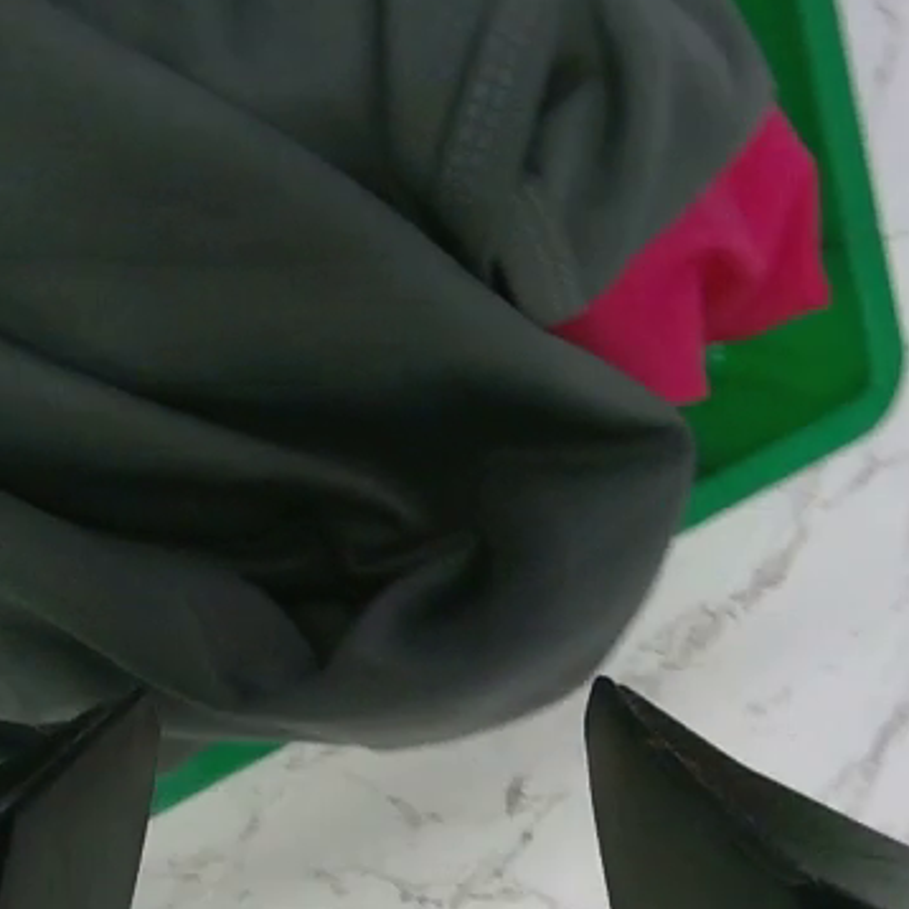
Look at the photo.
Q1. Range to the green bin seen at (818,361) in centimeters? Return JSON.
A1. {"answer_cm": 26.8}

Q2. How much does the wrist need to advance for the fingertips to be even with the magenta-pink t-shirt seen at (717,262) in centimeters? Return JSON.
A2. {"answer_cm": 11.2}

Q3. Where is the magenta-pink t-shirt seen at (717,262) left-right relative to the gripper fingers, and how far in centimeters? Return JSON. Positive means right.
A3. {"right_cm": 7.7}

